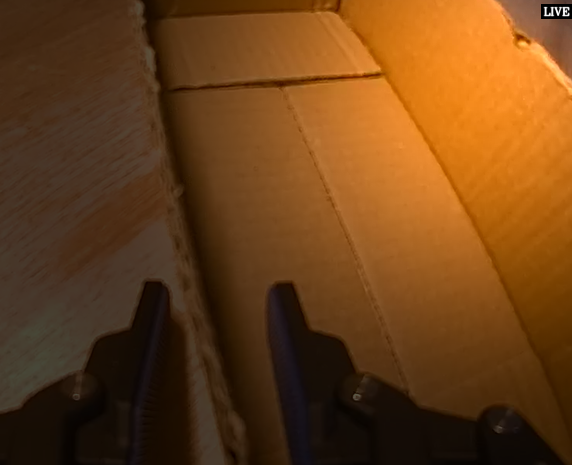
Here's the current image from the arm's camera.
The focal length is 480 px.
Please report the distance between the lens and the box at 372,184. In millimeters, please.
I'd say 179 mm.

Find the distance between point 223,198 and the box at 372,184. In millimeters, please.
Best guess: 58 mm.

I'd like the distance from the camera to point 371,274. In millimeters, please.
Roughly 157 mm.

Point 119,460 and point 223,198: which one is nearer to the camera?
Point 119,460 sits closer.

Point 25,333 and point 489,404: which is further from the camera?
It's point 489,404.

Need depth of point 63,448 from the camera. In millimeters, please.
Roughly 62 mm.

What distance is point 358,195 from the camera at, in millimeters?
Depth: 175 mm.

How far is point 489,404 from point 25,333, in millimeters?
Somewhere around 144 mm.

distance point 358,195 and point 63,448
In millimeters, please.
I get 136 mm.

